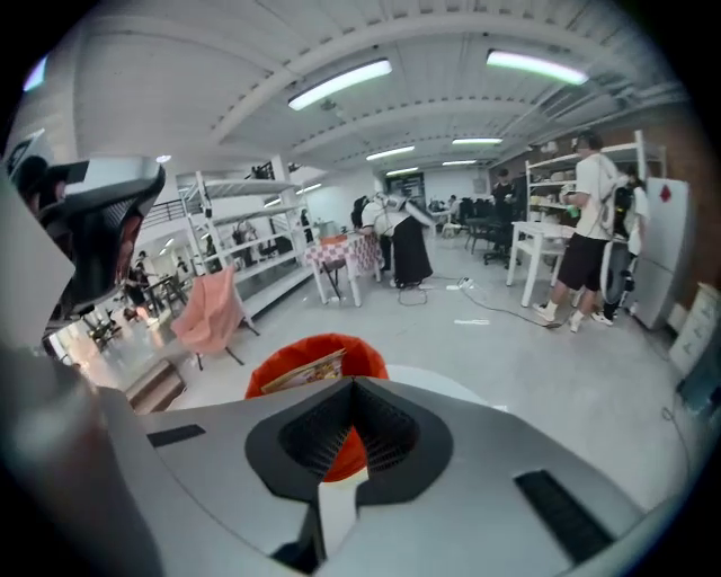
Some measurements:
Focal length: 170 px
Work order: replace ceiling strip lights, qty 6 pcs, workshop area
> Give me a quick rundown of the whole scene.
It's a wide fisheye view of a large indoor workspace with a pale floor, strip lights and a white beamed ceiling. Several people are standing or working around tables and shelving units, and there's a fridge on the right. A gripper fills the foreground, with a lined bin just beyond it.
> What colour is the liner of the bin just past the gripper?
The liner is orange-red.
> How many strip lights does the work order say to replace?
The work order says to replace 6 pcs.
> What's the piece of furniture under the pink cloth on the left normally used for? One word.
Sitting
> Which one is closer to the lens, the spot at pixel (x=265, y=266) or the spot at pixel (x=240, y=336), in this image?
the spot at pixel (x=240, y=336)
